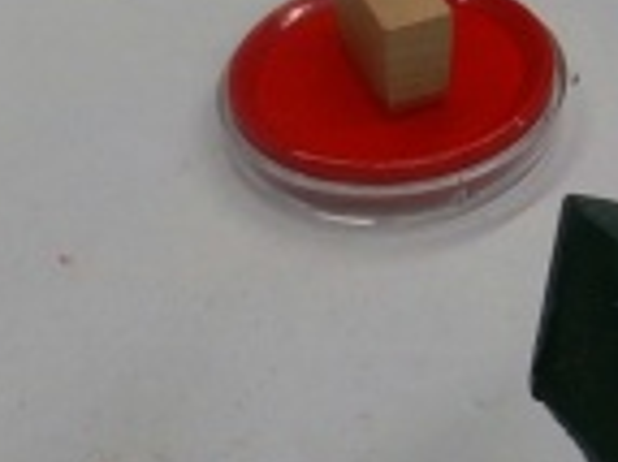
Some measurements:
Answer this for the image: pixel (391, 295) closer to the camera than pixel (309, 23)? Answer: yes
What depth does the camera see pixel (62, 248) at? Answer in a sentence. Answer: Pixel (62, 248) is at a depth of 219 millimetres.
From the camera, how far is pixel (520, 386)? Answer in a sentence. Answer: Pixel (520, 386) sits 184 millimetres from the camera.
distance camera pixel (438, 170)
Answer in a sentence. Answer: The range from the camera to pixel (438, 170) is 208 millimetres.
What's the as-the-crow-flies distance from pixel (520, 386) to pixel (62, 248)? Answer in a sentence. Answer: The distance of pixel (520, 386) from pixel (62, 248) is about 107 millimetres.
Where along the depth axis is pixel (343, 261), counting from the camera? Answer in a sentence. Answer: Looking through the camera, pixel (343, 261) is about 209 millimetres away.
